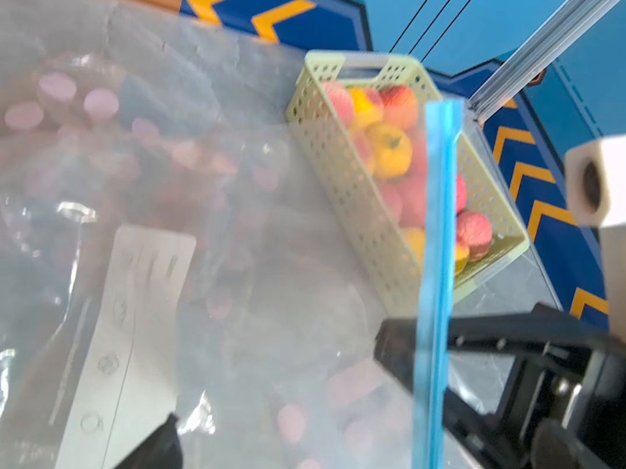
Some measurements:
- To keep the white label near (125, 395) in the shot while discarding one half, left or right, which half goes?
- Right
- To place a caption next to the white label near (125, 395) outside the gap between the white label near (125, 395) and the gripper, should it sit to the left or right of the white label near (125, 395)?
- Left
